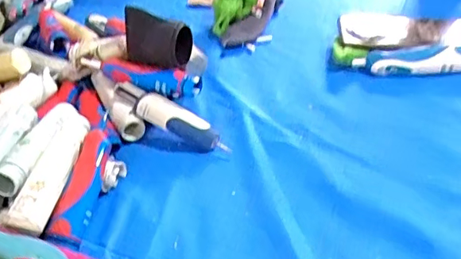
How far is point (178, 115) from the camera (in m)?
0.582
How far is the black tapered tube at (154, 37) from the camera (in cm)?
63.0
